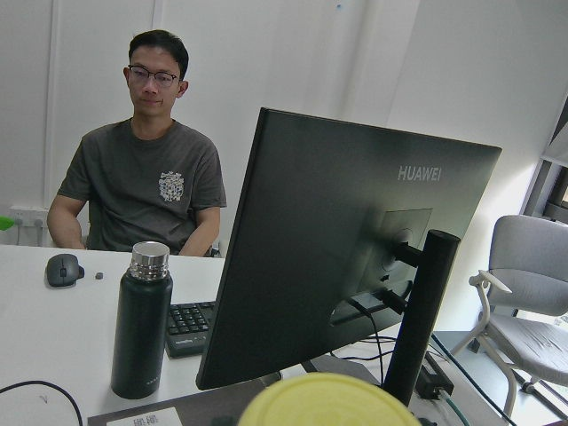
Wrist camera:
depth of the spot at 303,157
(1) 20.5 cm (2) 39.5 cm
2

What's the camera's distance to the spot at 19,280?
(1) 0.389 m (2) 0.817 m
2

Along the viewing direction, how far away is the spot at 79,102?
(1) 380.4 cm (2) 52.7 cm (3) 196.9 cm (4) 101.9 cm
3

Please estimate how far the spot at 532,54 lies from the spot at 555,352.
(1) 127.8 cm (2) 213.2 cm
1

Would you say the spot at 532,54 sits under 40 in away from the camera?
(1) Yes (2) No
2

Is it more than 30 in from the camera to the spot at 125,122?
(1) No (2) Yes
2

